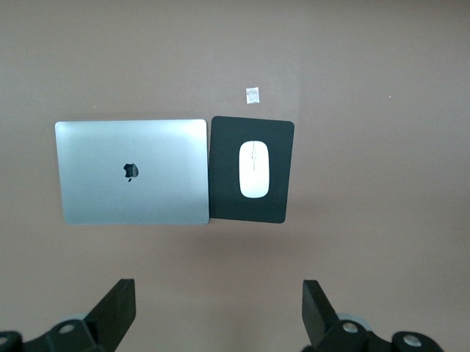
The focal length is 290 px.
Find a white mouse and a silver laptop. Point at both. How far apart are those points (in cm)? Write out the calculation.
White mouse: pixel (253, 157), depth ≈ 56.5 cm
Silver laptop: pixel (128, 171), depth ≈ 56.7 cm
Offset across the image ≈ 25.2 cm
Depth offset = 56.7 − 56.5 = 0.2 cm
Straight-line distance = √(offset across the image² + depth offset²) = √(25.2² + 0.2²) = 25.2 cm
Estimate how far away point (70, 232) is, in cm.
60.2
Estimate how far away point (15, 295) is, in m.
0.63
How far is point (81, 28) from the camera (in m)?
0.54
